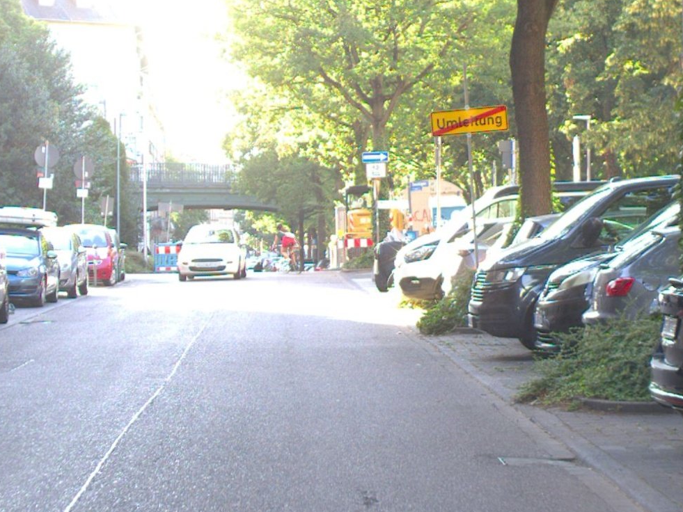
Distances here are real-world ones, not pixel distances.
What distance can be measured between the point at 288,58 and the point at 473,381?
49.5 meters

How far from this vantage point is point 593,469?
14981mm

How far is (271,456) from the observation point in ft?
49.9

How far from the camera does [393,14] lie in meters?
77.4

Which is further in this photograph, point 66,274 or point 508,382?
point 66,274

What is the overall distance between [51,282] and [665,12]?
35.4m

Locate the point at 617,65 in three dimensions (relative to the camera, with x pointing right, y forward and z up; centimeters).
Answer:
(924, 7980, 633)

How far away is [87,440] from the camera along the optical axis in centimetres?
1624

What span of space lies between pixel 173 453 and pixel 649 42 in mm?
62760

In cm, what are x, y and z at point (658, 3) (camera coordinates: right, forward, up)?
(986, 7424, 779)

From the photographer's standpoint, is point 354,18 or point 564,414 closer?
point 564,414

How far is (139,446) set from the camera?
1569cm

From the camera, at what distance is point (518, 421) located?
18.0m

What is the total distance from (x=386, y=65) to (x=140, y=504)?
5945cm

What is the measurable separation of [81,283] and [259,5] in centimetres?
2091

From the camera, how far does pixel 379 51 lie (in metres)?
72.9

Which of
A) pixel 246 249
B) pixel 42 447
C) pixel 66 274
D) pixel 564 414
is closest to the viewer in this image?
pixel 42 447

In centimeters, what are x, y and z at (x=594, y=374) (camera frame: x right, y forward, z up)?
(204, 1925, -95)

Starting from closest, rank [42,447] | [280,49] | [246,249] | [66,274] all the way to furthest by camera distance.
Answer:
[42,447], [66,274], [246,249], [280,49]

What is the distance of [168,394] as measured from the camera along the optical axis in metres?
20.7

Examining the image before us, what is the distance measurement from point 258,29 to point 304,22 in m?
1.66

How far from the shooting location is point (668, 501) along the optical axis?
12863 mm

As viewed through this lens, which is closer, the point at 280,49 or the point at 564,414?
the point at 564,414
